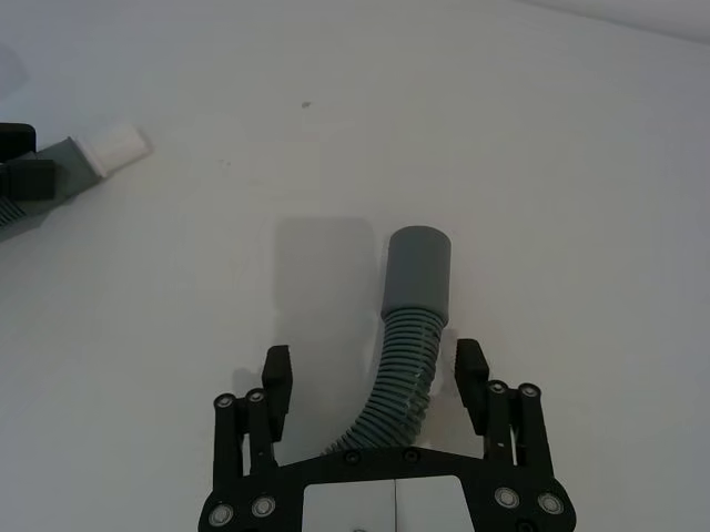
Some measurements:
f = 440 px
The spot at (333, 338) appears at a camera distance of 18 cm.
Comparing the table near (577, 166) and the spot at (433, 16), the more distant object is the spot at (433, 16).
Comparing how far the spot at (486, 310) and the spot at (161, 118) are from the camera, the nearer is the spot at (486, 310).
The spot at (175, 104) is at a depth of 26 cm.
